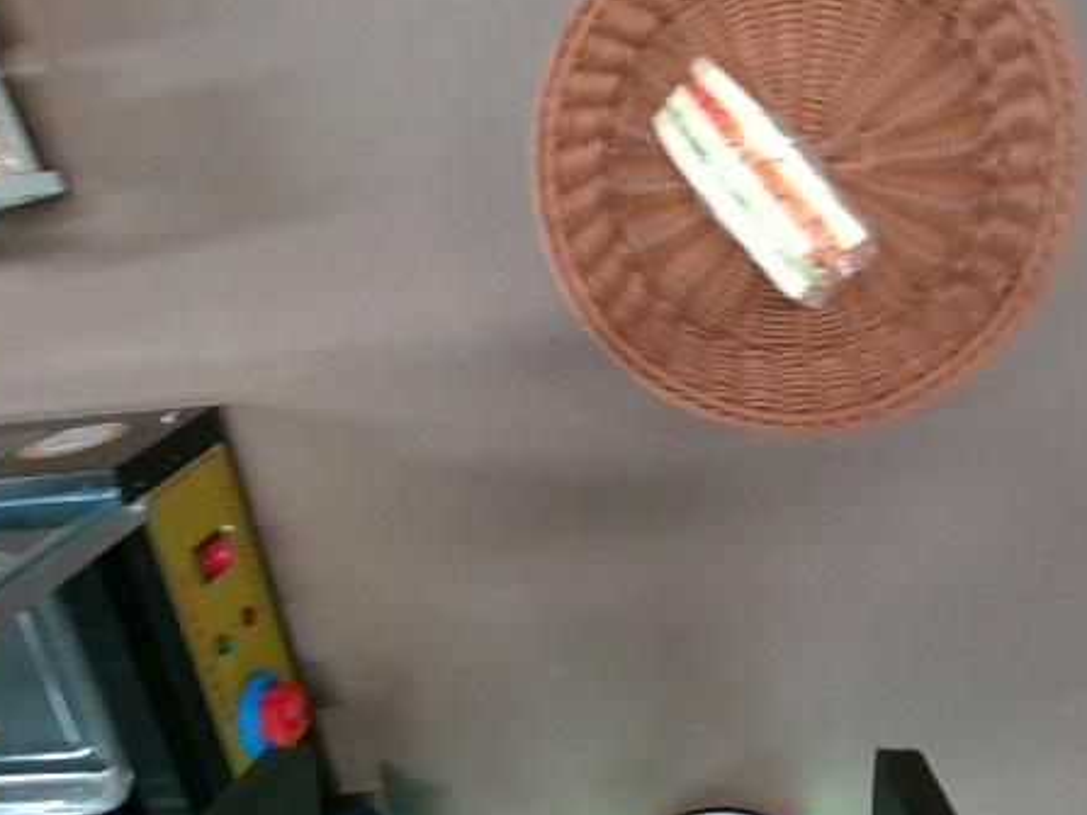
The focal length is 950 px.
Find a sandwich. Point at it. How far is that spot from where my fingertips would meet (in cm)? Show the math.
Where the fingertips would meet: pixel (603, 762), depth ≈ 16.3 cm
Sandwich: pixel (764, 183), depth ≈ 46.5 cm
Ahead = object depth − fingertip depth = 46.5 − 16.3 = 30.2 cm
Right of the fingertips ≈ 5.7 cm
Down from the fingertips ≈ -18.9 cm
Total distance = √(ahead² + right² + down²) = √(30.2² + 5.7² + (-18.9)²) = 36.1 cm
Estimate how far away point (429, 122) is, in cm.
55.7
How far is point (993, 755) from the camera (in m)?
0.701
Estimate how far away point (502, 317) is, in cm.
60.0
